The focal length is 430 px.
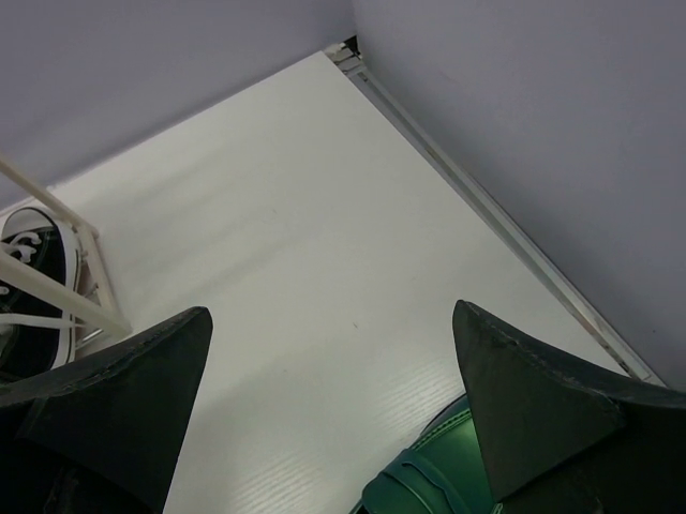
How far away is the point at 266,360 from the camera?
46.2cm

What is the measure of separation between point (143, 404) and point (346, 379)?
13.88 inches

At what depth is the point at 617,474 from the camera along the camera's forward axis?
2.42 inches

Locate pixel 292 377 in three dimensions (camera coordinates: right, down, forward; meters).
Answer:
(-0.056, 0.124, 0.448)

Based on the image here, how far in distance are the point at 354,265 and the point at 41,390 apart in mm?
428

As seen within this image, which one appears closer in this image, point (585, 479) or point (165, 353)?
point (585, 479)

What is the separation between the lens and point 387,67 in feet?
2.14

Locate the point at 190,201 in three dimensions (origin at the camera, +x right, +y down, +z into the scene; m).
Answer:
(-0.216, -0.082, 0.590)

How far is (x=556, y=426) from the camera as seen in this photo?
3.01 inches

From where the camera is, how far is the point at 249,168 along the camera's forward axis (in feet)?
1.97

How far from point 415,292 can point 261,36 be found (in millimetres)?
463

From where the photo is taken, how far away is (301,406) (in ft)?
1.42

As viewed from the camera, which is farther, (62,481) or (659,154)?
(659,154)

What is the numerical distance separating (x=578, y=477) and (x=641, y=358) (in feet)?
1.48

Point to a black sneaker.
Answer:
[27, 258]

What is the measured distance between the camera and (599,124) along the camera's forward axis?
34.6 cm

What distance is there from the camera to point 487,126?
19.31 inches

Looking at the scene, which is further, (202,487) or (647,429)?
(202,487)
